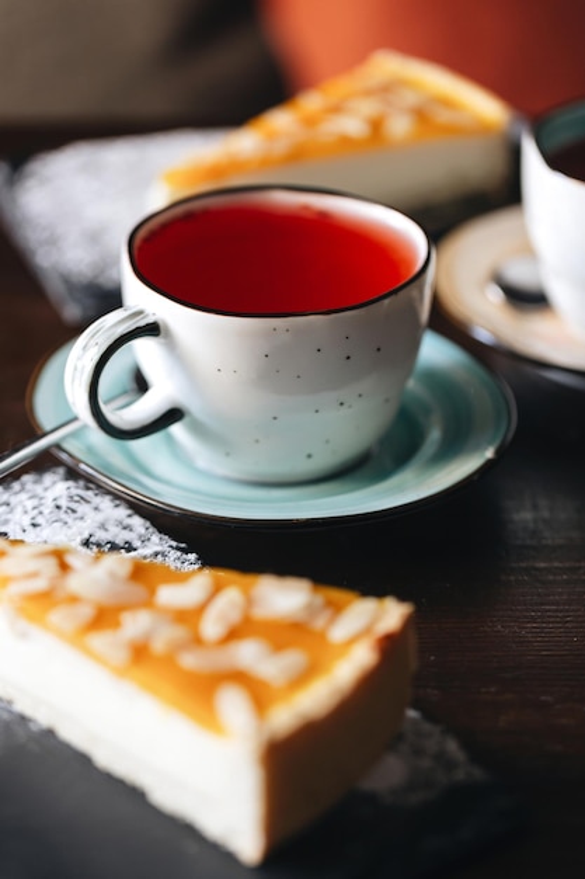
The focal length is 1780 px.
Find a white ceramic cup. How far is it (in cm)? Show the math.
Location: (264, 355)
Endpoints: (68, 395), (427, 319)
Apparent size = sqrt((427 - 68)^2 + (395 - 319)^2) = 367 px
Physical size ≈ 10.8 cm
Distance = focal length * physical size / apparent size = 1780 * 10.8 / 367 = 52.4 cm
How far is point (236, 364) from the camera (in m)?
0.511
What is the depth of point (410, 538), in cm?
52.9
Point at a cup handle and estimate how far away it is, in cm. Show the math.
Location: (94, 367)
Endpoints: (101, 318), (132, 438)
Apparent size = sqrt((132 - 101)^2 + (438 - 318)^2) = 124 px
Physical size ≈ 3.6 cm
Distance = focal length * physical size / apparent size = 1780 * 3.6 / 124 = 51.7 cm
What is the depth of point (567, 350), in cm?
60.9
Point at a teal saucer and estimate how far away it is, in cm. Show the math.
Location: (379, 486)
Endpoints: (59, 457), (509, 440)
Apparent size = sqrt((509 - 59)^2 + (457 - 440)^2) = 450 px
Physical size ≈ 13.5 cm
Distance = focal length * physical size / apparent size = 1780 * 13.5 / 450 = 53.4 cm
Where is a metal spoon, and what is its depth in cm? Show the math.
Location: (519, 282)
Endpoints: (502, 263), (542, 306)
Apparent size = sqrt((542 - 502)^2 + (306 - 263)^2) = 59 px
Physical size ≈ 2.1 cm
Distance = focal length * physical size / apparent size = 1780 * 2.1 / 59 = 63.4 cm
